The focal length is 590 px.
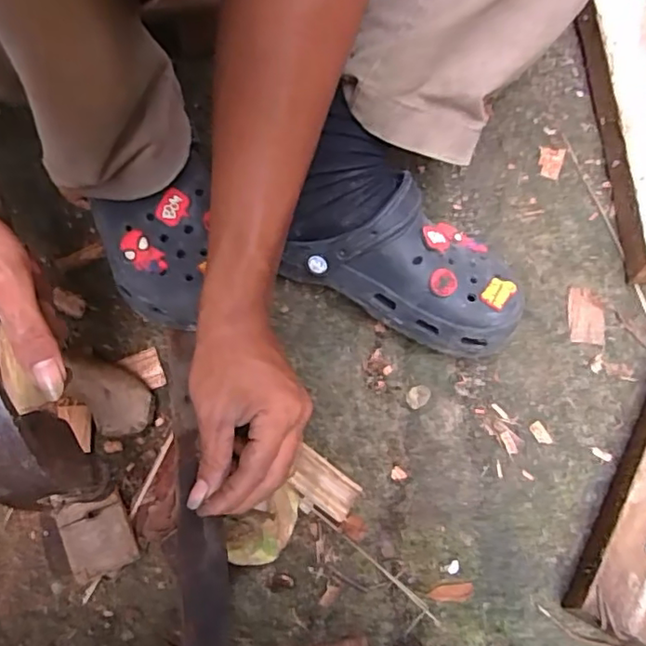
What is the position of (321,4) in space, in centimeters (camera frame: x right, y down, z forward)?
(-0.1, -16.3, 32.1)

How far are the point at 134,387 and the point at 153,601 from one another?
0.166 meters

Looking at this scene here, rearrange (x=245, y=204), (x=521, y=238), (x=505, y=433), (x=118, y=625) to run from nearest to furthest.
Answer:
(x=245, y=204), (x=118, y=625), (x=505, y=433), (x=521, y=238)

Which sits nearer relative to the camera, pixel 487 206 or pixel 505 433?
pixel 505 433

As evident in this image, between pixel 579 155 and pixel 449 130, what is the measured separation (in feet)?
0.757

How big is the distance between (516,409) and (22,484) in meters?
0.385

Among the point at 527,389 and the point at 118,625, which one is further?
the point at 527,389

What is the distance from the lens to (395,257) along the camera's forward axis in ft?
1.514

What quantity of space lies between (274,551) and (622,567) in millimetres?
253

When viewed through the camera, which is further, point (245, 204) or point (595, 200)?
point (595, 200)

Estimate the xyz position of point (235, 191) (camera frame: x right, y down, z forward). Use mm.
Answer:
(-52, -76, 355)

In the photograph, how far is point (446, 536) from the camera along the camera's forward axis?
1.498 ft

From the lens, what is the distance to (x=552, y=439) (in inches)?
19.33

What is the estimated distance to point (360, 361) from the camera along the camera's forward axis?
51.6 centimetres

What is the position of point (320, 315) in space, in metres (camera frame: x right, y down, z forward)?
(-0.003, -0.004, 0.531)

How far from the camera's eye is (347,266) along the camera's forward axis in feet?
1.551

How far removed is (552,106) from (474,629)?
19.98 inches

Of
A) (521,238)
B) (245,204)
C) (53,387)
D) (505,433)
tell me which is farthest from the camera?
(521,238)

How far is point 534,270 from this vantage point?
1.790ft

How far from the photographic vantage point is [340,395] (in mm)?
499

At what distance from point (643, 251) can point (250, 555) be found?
417 mm

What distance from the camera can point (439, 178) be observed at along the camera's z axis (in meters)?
0.587

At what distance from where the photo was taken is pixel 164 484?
454 mm
